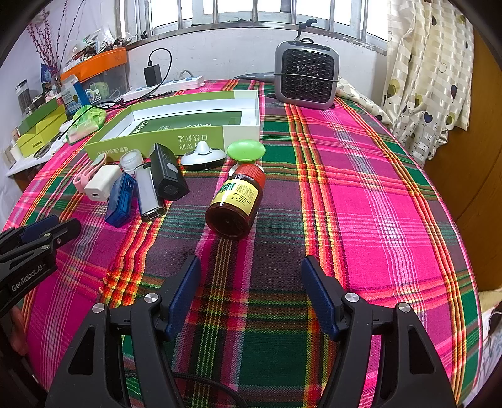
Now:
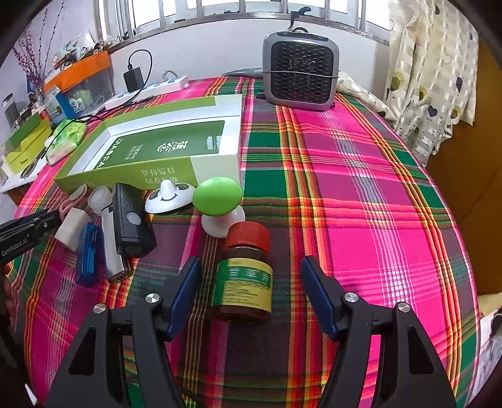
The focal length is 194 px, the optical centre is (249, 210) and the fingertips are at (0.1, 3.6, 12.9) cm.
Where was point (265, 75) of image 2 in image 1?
[277, 77]
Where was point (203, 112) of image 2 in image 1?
[222, 103]
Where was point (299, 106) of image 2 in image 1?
[304, 104]
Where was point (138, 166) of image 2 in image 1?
[175, 132]
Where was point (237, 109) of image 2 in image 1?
[252, 102]
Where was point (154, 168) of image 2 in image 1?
[190, 134]
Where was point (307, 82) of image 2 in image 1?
[312, 84]
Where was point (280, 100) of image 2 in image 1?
[288, 99]
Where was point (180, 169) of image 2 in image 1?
[212, 137]
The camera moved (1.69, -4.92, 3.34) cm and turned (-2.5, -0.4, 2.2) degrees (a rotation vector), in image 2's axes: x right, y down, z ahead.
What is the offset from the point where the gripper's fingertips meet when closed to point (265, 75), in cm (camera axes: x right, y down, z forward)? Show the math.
Same point in image 1: (277, 77)
Lens distortion: too large to triangulate
Depth by eye ~ 24.2 cm
Right of the camera ~ 2.5 cm
Down from the camera ~ -20.7 cm
From the fingertips = (right, down, depth) - fingertips = (2.5, -20.7, 24.2) - (0.1, 3.6, 12.9) = (2.4, -24.3, 11.3) cm
Between the fingers? no
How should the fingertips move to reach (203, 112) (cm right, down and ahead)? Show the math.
Same point in image 1: (222, 103)
Lens distortion: too large to triangulate
Depth by eye ~ 24.6 cm
Right of the camera ~ -6.7 cm
Down from the camera ~ -14.1 cm
From the fingertips = (right, down, depth) - fingertips = (-6.7, -14.1, 24.6) - (0.1, 3.6, 12.9) = (-6.8, -17.7, 11.7) cm
Between the fingers? no
